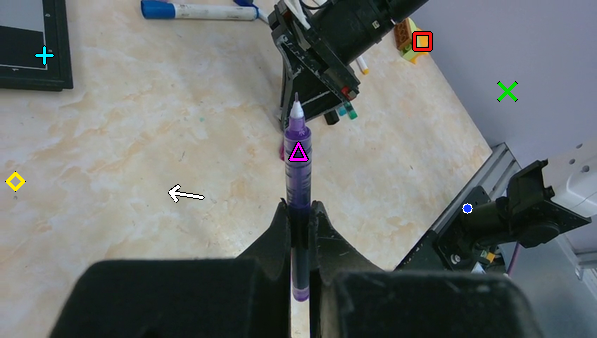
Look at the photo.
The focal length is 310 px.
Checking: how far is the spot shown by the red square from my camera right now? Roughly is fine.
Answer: 59 cm
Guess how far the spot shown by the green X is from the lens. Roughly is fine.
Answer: 64 cm
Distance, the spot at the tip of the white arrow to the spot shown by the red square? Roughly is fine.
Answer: 54 cm
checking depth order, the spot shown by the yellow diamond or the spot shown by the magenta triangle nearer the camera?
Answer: the spot shown by the magenta triangle
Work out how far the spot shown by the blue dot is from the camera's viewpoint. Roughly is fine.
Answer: 48 cm
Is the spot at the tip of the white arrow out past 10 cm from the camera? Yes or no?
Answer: yes
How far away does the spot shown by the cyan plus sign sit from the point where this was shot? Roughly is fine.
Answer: 24 cm
